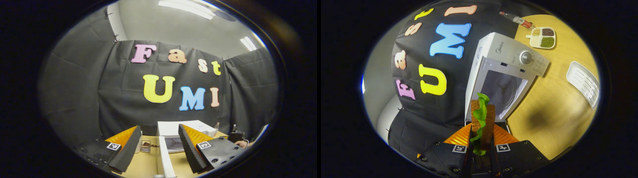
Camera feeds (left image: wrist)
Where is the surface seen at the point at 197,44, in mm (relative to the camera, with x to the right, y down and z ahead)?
(1243, -1698, 1939)

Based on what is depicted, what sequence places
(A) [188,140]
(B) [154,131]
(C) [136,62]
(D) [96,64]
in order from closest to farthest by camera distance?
(A) [188,140]
(D) [96,64]
(B) [154,131]
(C) [136,62]

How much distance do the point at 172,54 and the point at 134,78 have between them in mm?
606

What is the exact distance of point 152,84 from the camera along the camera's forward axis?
2.792 ft

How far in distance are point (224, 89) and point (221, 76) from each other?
0.838 ft

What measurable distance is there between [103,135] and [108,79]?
789 mm

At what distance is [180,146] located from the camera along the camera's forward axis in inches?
19.96

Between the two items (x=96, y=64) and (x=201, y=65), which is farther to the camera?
(x=201, y=65)

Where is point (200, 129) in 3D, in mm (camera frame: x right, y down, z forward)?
(303, 327, 453)

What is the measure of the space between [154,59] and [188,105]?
0.768 metres

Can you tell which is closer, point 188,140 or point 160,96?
point 188,140

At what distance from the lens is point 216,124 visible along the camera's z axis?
2.703ft

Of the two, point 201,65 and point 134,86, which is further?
point 201,65

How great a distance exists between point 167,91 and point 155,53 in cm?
57.5

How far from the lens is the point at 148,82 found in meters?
0.846

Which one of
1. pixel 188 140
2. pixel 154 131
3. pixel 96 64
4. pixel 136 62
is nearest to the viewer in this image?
pixel 188 140

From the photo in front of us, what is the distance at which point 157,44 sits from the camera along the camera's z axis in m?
0.938

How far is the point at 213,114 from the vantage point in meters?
0.866

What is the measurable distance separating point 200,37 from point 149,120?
267.2 cm

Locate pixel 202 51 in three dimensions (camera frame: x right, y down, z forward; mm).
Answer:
(720, -722, 1003)

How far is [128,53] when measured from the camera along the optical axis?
2.777ft

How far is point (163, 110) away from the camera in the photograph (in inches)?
32.69

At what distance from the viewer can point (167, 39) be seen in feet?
6.547
